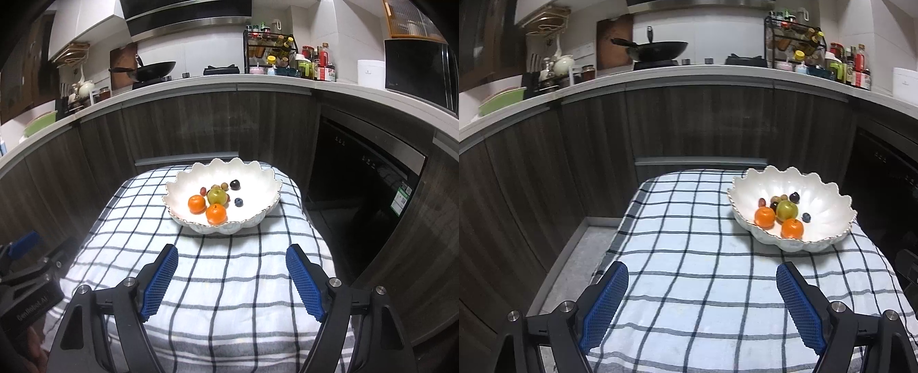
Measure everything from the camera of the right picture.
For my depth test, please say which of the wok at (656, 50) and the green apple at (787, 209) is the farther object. the wok
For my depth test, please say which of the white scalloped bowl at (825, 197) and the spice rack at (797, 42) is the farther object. the spice rack
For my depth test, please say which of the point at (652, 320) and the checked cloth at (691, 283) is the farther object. the checked cloth at (691, 283)
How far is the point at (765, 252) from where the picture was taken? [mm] 356 mm
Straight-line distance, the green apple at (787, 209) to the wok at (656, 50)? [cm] 91 cm
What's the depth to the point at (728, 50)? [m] 1.11 m
